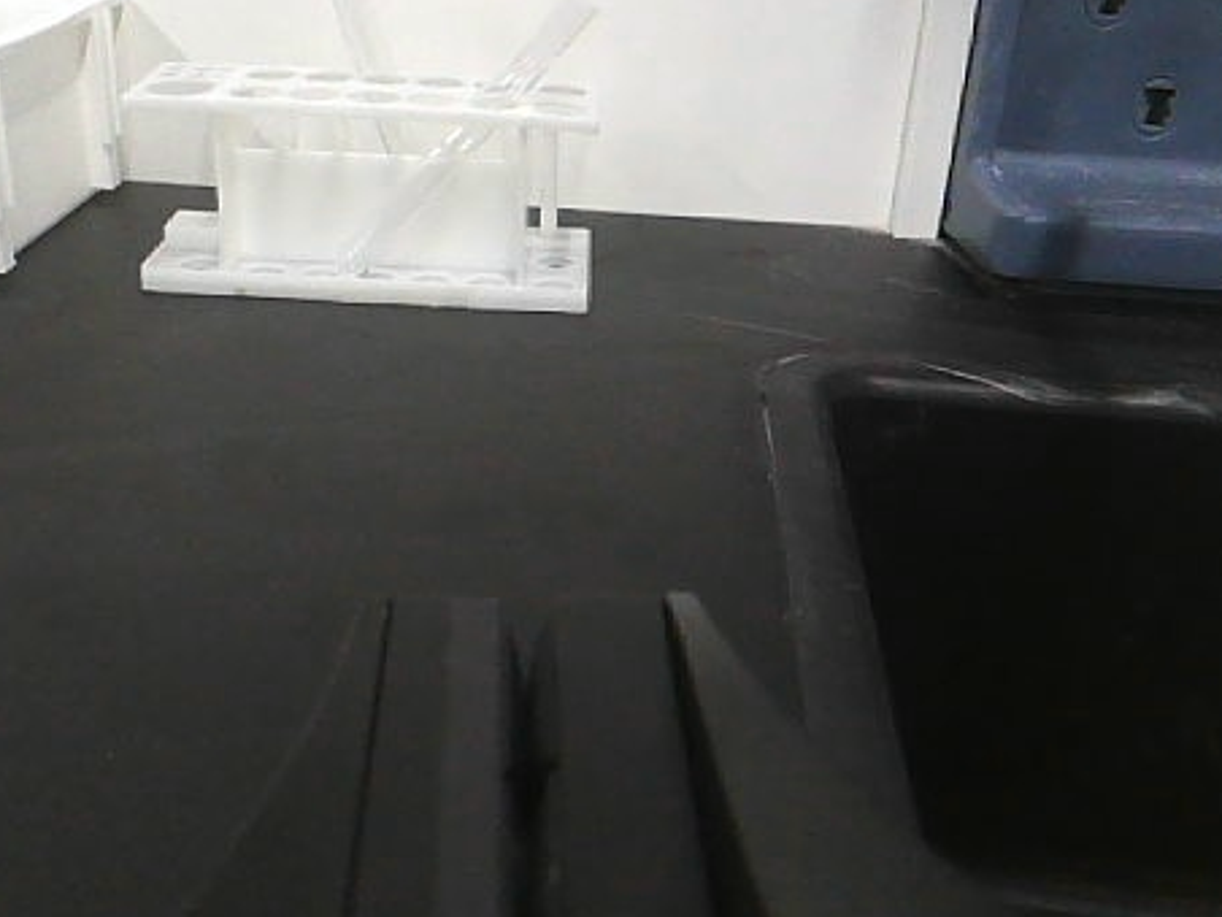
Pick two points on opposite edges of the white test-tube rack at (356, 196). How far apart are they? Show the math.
True span ≈ 10.7 cm
Opposite edges: (351, 302), (363, 78)
Apparent span = √((363 − 351)² + (302 − 78)²) = 224 px
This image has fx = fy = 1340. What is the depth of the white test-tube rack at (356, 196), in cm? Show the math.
Distance from the camera = focal length × true span ÷ apparent span = 1340 × 10.7 ÷ 224 = 64.0 cm
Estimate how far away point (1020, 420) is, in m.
0.581
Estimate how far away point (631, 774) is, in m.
0.093
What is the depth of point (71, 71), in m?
0.726
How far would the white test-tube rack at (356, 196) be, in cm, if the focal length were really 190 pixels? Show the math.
Distance from the camera = focal length × true span ÷ apparent span = 190 × 10.7 ÷ 224 = 9.1 cm
